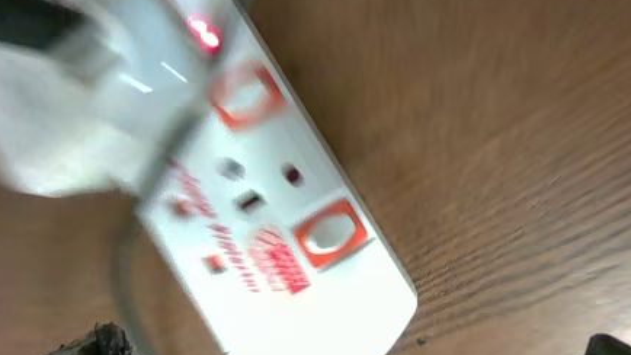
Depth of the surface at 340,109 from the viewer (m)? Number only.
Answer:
0.156
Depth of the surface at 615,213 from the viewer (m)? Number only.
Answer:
0.145
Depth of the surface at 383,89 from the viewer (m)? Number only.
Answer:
0.153
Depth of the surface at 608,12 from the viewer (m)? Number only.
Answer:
0.139
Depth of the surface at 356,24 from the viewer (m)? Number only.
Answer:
0.152
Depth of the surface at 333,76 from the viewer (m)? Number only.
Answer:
0.155
